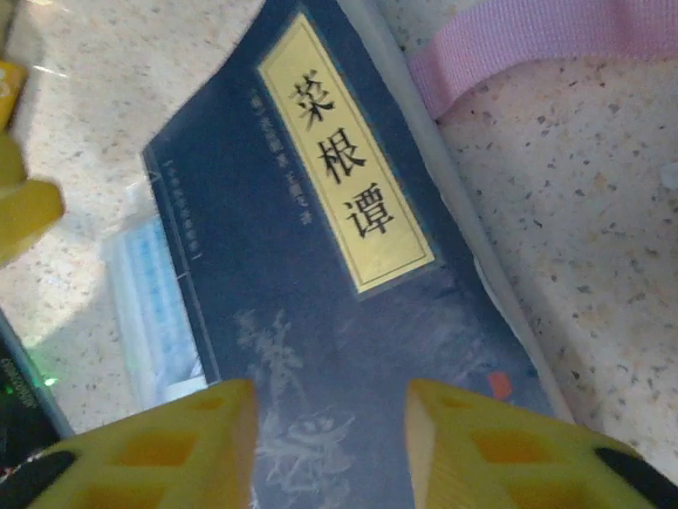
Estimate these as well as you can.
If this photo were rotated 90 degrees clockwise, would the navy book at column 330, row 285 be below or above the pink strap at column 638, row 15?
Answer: Above.
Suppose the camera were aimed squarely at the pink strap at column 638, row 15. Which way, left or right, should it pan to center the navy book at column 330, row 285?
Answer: Left.
